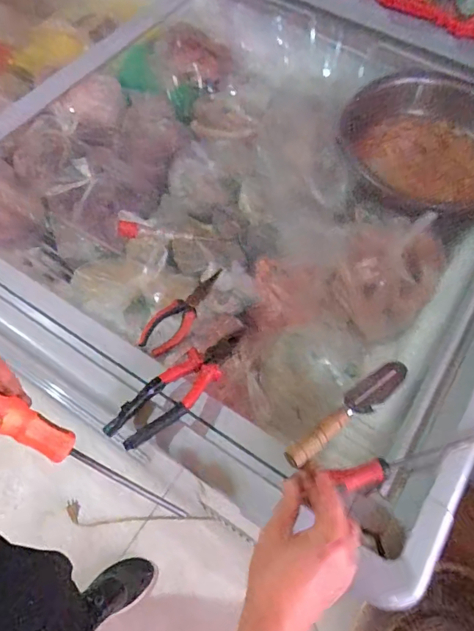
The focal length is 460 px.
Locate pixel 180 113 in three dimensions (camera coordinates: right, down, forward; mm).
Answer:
(-122, -437, 1001)

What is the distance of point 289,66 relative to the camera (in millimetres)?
1062

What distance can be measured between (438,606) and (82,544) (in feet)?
2.803

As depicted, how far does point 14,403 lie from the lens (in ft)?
1.118

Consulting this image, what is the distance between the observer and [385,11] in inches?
35.94

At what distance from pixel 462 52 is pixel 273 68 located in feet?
1.329

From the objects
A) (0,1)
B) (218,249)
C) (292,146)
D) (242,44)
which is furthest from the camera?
(0,1)

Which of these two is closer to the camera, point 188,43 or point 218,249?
point 218,249

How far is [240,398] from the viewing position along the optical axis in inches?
29.00

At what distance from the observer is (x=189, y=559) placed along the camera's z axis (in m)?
1.124

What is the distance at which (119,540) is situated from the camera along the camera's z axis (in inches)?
45.83

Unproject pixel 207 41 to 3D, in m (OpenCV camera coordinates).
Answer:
(-0.067, -0.629, 1.063)

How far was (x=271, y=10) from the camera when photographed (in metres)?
1.007

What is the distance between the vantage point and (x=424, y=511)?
0.492 m

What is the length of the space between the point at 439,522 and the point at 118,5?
1.176 metres

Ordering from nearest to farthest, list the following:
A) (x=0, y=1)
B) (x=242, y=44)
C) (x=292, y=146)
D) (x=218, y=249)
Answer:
(x=218, y=249)
(x=292, y=146)
(x=242, y=44)
(x=0, y=1)

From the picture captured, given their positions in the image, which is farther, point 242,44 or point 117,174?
point 242,44

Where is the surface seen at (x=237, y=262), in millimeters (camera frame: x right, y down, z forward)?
(2, -96, 844)

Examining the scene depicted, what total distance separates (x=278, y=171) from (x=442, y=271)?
382 mm

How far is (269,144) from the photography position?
3.180 ft

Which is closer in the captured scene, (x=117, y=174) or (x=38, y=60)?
(x=117, y=174)

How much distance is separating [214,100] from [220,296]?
50.6 centimetres

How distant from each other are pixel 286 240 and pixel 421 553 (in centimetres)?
55.9
